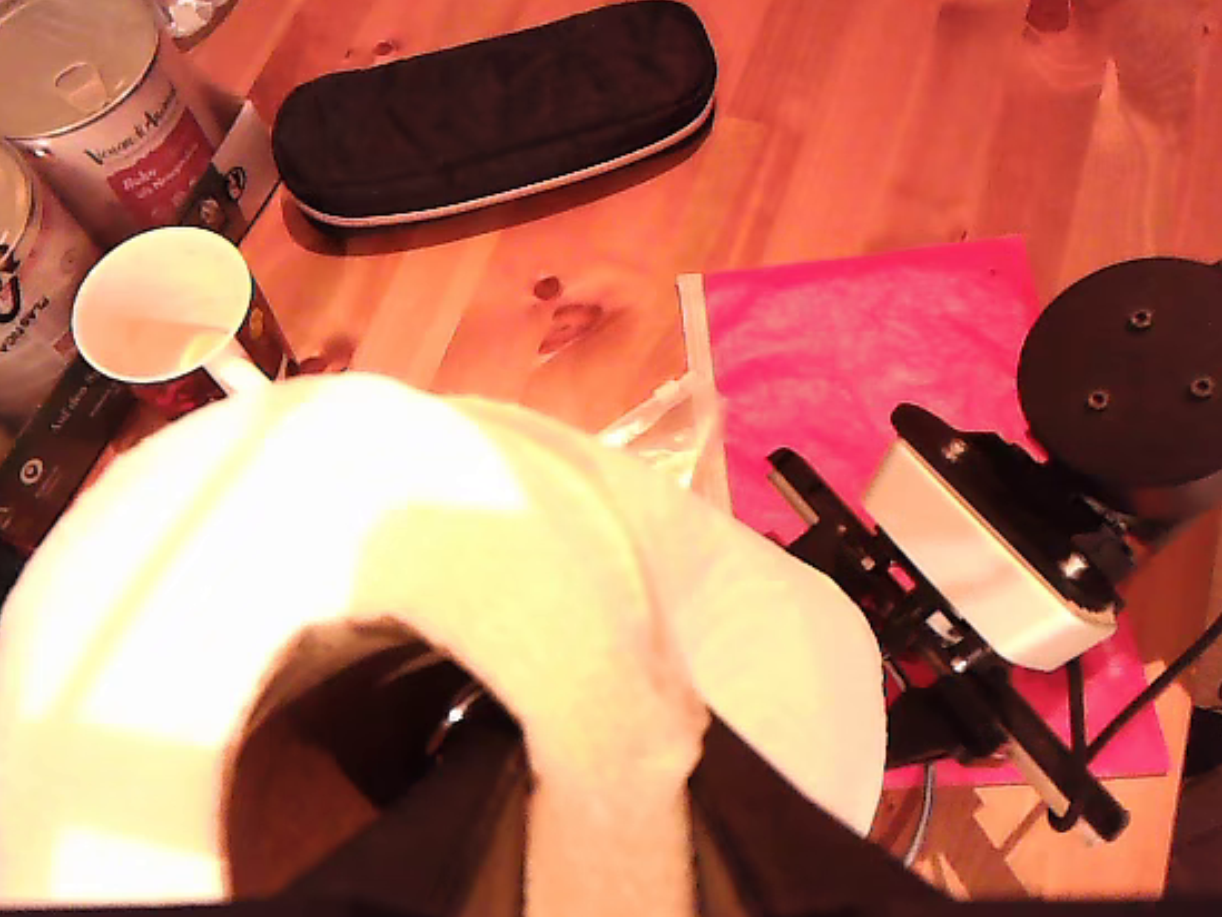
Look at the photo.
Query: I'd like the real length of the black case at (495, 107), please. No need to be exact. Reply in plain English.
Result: The length of the black case at (495, 107) is about 0.24 metres.
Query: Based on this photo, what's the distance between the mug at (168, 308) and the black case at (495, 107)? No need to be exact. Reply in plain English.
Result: The real-world distance between the mug at (168, 308) and the black case at (495, 107) is approximately 0.20 metres.
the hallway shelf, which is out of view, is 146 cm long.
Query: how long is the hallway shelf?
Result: 146 cm
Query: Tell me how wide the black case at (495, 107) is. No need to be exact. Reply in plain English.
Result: The black case at (495, 107) is approximately 0.09 metres in width.
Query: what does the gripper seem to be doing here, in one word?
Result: unclear
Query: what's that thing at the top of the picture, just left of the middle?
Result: It's a dark zip-up case with rounded ends, like a pencil case.
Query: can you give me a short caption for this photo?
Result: A cluttered wooden table seen from above, with a big pale curved object in the foreground.
